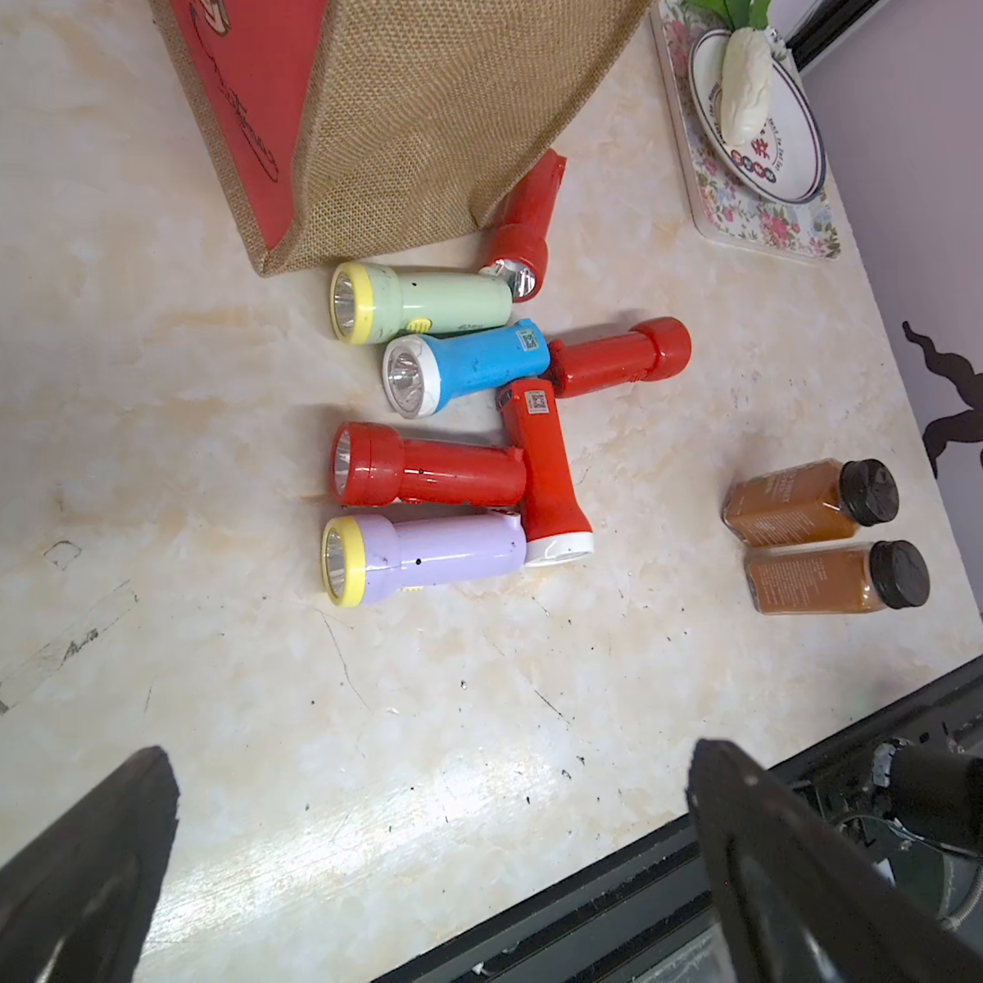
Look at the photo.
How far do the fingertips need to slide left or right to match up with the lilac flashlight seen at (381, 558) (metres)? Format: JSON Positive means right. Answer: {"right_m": -0.024}
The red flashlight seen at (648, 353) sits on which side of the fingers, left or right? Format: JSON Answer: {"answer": "right"}
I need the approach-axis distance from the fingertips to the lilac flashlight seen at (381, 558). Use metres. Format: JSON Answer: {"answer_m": 0.173}
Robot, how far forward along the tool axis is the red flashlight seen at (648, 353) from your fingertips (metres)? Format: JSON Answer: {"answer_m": 0.344}
